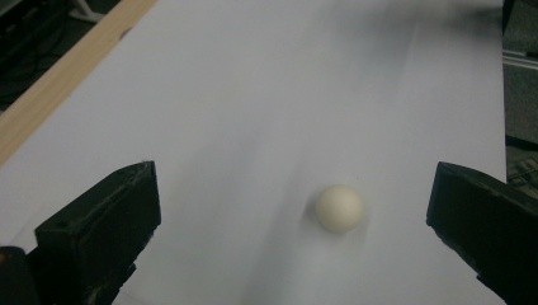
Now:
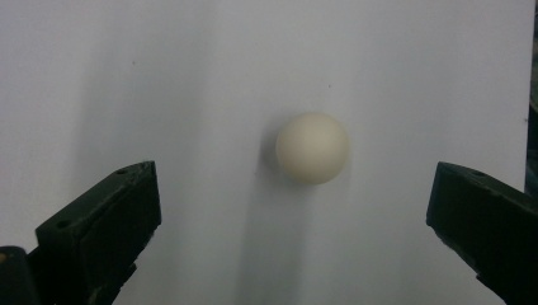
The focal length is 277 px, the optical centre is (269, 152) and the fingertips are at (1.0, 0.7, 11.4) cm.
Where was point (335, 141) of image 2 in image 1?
[355, 204]
